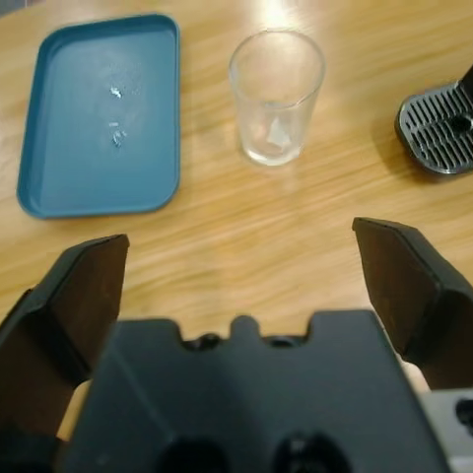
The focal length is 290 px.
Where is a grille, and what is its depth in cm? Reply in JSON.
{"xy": [450, 140], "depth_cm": 25.6}
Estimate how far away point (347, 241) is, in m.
0.27
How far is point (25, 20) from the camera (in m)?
0.36
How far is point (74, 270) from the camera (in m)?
0.08
